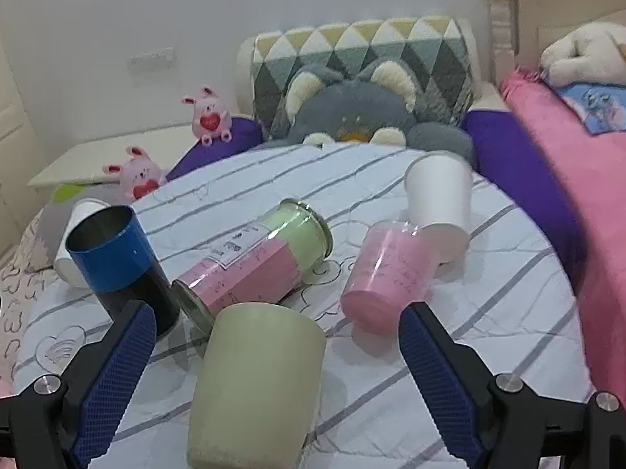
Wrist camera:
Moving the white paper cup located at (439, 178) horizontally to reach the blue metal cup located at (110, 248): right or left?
left

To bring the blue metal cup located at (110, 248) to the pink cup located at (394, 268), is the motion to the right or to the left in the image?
right

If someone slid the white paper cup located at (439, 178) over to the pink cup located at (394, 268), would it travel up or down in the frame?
down

